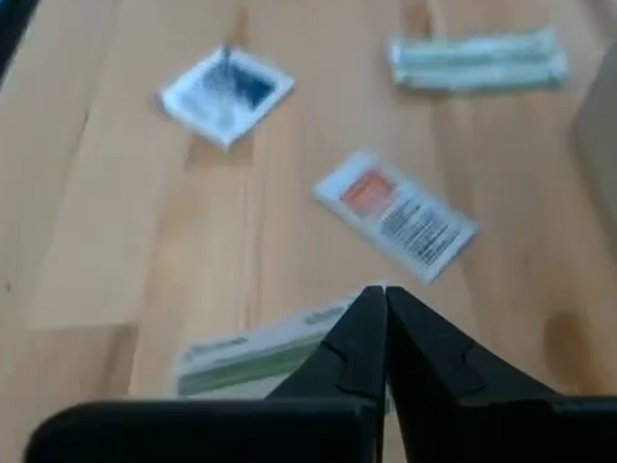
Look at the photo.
Operator: Locate a green strip and estimate the distance from the camera (centimeters).
Robot: x=263, y=355, 16.0 centimeters
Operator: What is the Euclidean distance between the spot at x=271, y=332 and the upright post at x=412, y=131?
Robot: I can't answer that: there isn't an upright post in the photo.
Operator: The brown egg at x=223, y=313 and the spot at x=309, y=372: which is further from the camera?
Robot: I don't see the brown egg anywhere in the frame.
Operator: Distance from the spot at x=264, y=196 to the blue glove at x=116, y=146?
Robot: This photo doesn't show any blue glove.
Operator: Depth reading at the spot at x=510, y=253?
Robot: Looking through the camera, the spot at x=510, y=253 is about 16.8 centimeters away.
Operator: what is distance of the spot at x=57, y=320 to the camera
Robot: The distance between the lens and the spot at x=57, y=320 is 17.5 centimeters.
